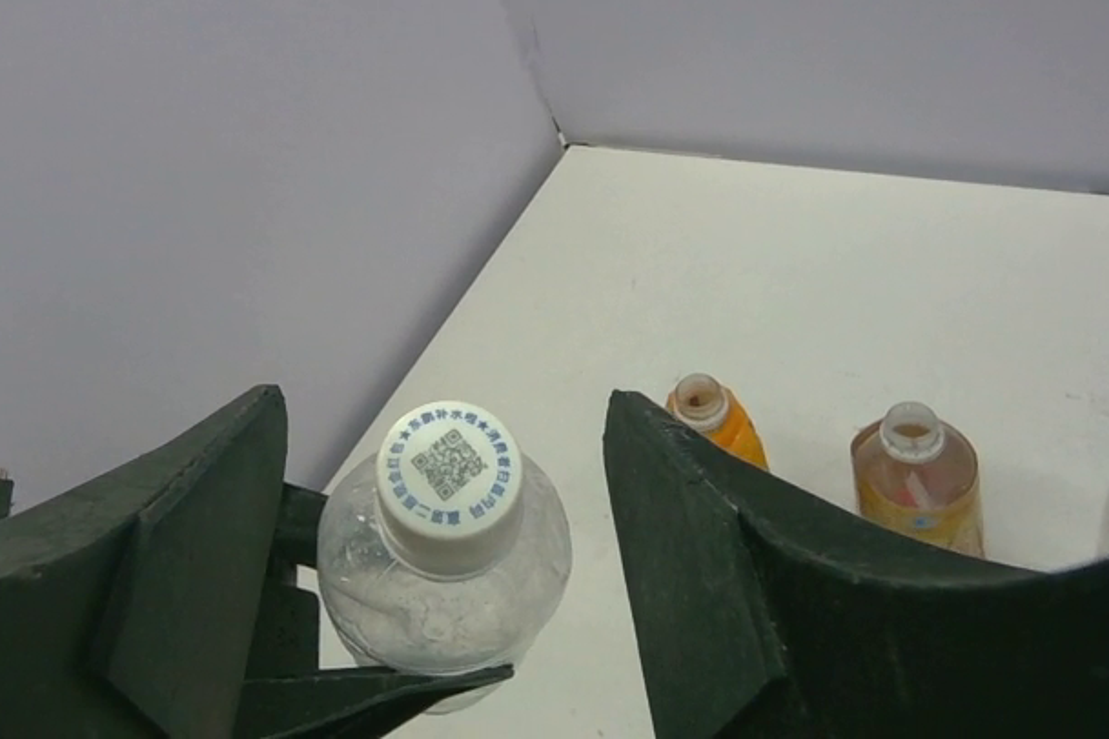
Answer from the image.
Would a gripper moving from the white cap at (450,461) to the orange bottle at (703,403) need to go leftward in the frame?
no
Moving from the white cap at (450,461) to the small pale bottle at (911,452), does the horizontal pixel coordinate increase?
yes
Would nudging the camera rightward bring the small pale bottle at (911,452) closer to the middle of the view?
yes
